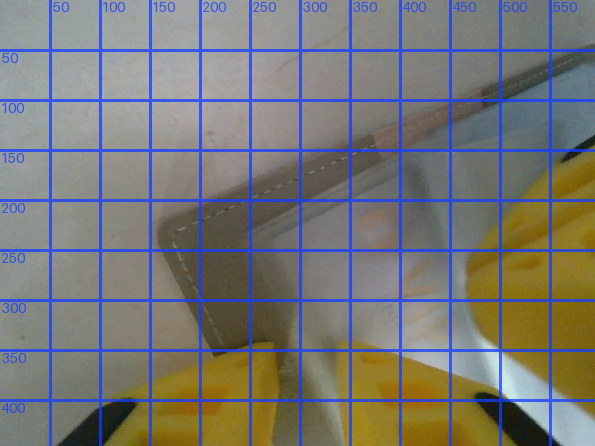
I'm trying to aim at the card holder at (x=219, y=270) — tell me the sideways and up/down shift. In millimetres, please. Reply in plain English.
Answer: Lining up the fingers on the card holder at (x=219, y=270) means moving them 21 millimetres left and 24 millimetres up.
